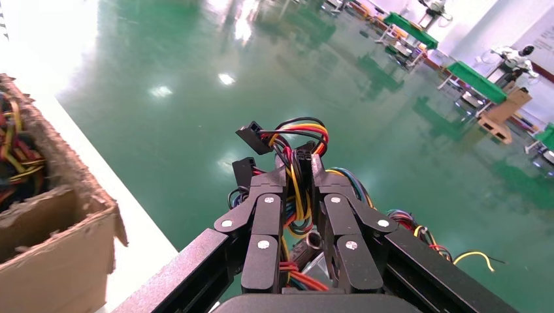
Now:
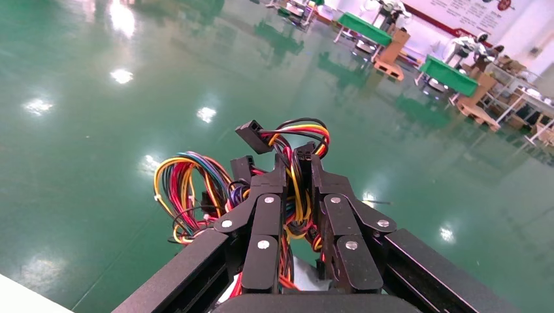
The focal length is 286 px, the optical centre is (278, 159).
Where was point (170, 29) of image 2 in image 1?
[279, 46]
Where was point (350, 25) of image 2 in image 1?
[460, 75]
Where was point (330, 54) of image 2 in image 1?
[429, 99]
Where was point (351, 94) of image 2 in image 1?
[442, 145]
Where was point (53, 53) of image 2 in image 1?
[188, 52]
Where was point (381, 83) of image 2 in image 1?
[481, 142]
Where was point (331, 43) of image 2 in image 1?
[434, 89]
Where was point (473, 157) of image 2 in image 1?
out of view
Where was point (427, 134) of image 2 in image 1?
[526, 211]
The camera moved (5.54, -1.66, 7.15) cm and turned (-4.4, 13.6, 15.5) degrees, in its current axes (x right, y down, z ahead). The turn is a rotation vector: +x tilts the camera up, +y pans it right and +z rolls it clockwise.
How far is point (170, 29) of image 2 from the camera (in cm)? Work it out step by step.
In image 1: (279, 46)
Lens distortion: small
Corrected for the turn = (279, 46) rotated by (4.4, -13.6, -15.5) degrees = (173, 28)
Disparity in x = 173 - 170 = 3 px, too small to triangulate
Estimated depth ≈ 309.6 cm
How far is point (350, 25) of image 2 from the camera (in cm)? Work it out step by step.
In image 1: (460, 75)
Lens distortion: small
Corrected for the turn = (460, 75) rotated by (4.4, -13.6, -15.5) degrees = (352, 27)
Disparity in x = 352 - 350 = 2 px, too small to triangulate
Estimated depth ≈ 580.0 cm
